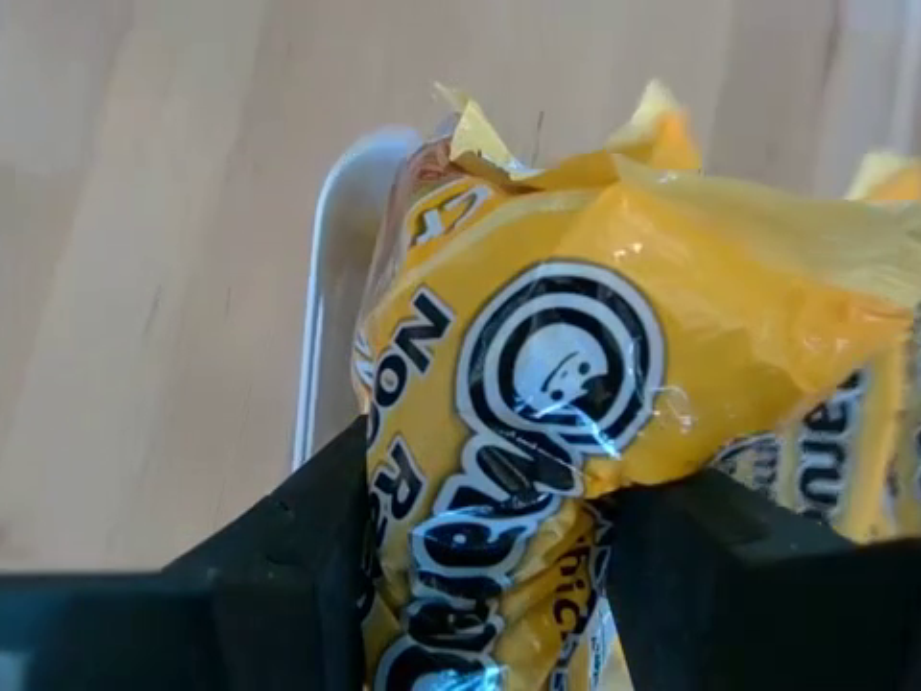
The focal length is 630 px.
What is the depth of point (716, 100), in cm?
26.6
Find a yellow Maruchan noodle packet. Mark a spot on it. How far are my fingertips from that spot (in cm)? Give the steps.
Where the fingertips would meet: pixel (467, 450), depth ≈ 10.9 cm
Yellow Maruchan noodle packet: pixel (651, 308), depth ≈ 6.8 cm
Forward = object depth − fingertip depth = 6.8 − 10.9 = -4.1 cm
Right of the fingertips ≈ 1.6 cm
Down from the fingertips ≈ -2.2 cm
Distance = √(forward² + right² + down²) = √((-4.1)² + 1.6² + (-2.2)²) = 4.9 cm
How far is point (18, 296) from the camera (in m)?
0.214
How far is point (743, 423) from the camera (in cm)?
6.8
